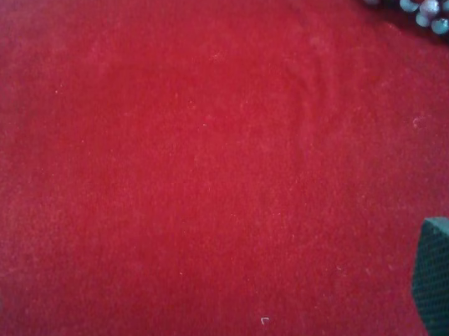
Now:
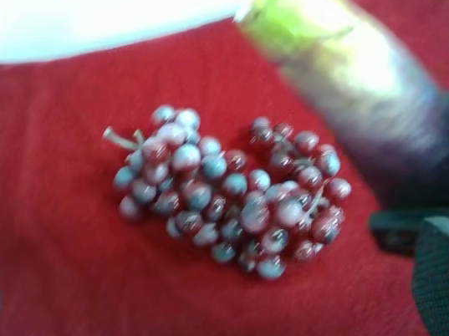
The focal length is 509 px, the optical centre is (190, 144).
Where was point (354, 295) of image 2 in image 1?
out of view
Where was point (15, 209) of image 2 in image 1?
out of view
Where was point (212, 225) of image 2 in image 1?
[436, 2]
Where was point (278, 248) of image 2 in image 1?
out of view
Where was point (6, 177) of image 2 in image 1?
out of view
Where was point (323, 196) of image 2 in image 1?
out of view
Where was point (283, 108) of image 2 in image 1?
out of view
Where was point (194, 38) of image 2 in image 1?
out of view
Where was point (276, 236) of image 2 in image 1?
out of view
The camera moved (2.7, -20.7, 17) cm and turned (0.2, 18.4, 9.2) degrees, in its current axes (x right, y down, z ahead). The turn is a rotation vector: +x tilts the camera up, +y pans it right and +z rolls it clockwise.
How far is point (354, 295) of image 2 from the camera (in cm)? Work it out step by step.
In image 1: out of view, so can't triangulate
Depth by eye: about 36.9 cm
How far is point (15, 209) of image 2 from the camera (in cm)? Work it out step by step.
In image 1: out of view, so can't triangulate
Depth by eye: about 36.9 cm
